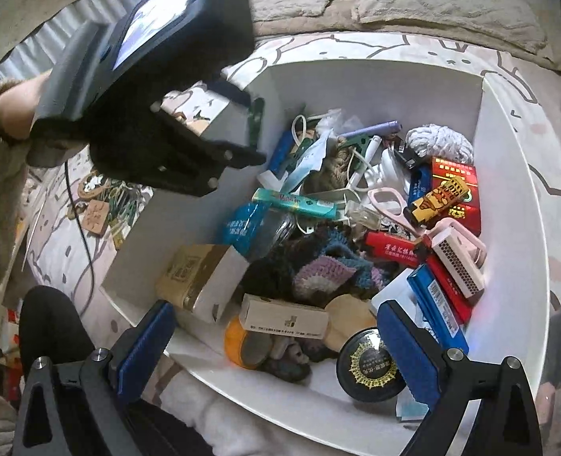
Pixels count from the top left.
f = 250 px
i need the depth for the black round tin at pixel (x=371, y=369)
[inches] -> 4.7 in
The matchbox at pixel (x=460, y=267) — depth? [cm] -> 14.3 cm
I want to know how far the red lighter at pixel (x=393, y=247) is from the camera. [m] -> 0.181 m
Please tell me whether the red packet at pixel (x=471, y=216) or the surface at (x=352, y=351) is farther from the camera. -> The red packet at pixel (x=471, y=216)
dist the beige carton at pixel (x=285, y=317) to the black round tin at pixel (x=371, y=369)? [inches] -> 2.4 in
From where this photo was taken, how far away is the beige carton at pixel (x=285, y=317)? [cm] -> 14.2 cm
